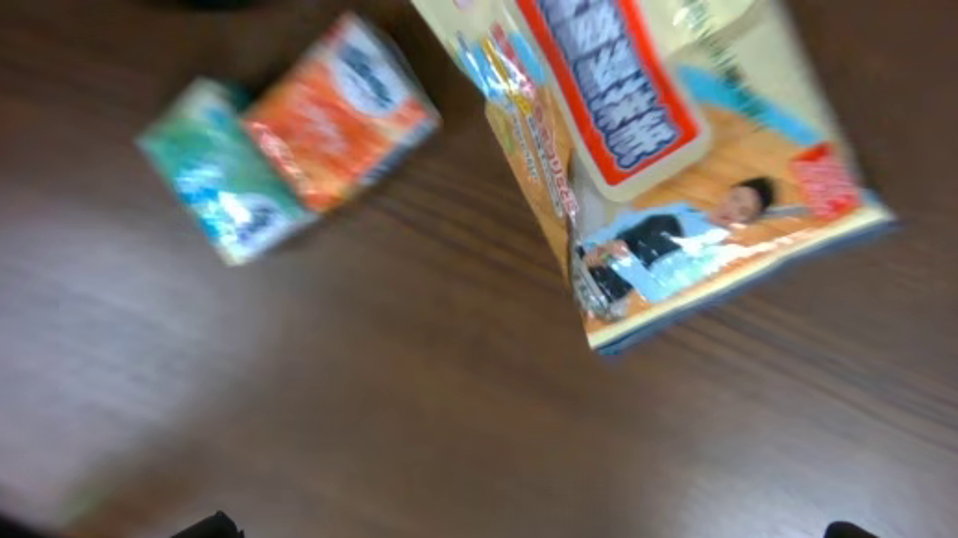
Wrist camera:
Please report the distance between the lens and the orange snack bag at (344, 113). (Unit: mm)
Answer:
about 267 mm
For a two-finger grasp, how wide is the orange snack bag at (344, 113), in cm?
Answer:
about 7.5 cm
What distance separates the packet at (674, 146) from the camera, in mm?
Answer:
about 244 mm
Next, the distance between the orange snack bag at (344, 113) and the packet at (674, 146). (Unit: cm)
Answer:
about 14.5 cm
